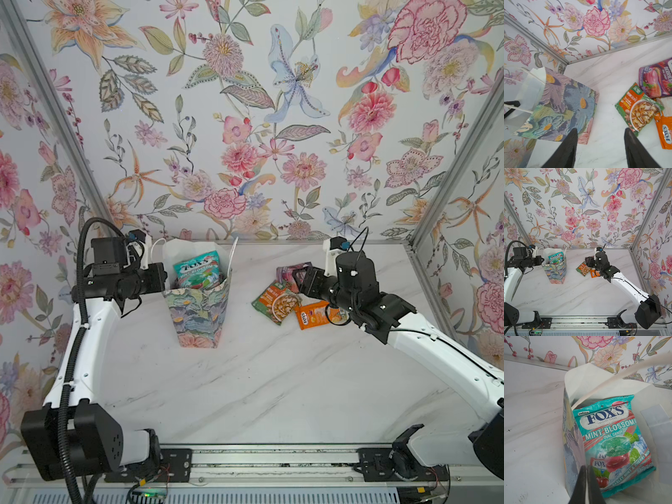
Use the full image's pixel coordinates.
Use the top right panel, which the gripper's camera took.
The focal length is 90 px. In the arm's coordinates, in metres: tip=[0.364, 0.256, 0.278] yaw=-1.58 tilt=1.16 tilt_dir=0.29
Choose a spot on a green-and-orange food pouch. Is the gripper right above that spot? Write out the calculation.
Green-and-orange food pouch: pixel (639, 107)
Where the gripper would land: (648, 143)
Gap right in the picture ≈ 0.000 m
Gap up in the picture ≈ 0.093 m
Picture right, in the arm's axes = (cos(yaw), sin(yaw)) = (cos(-1.58), sin(-1.58)) = (-0.009, -1.000)
Picture up, in the arm's axes = (-sin(yaw), cos(yaw)) = (1.000, -0.009)
Move = gap right · picture right + gap up · picture up = 0.000 · (-0.009, -1.000) + 0.093 · (1.000, -0.009) = (0.093, -0.001) m
New position = tip + move = (0.364, 0.256) + (0.093, -0.001) = (0.457, 0.255) m
Length of the move = √(0.093² + (-0.001)²) = 0.093 m
Lined up (within 0.02 m)? 0.093 ≥ 0.02, so no
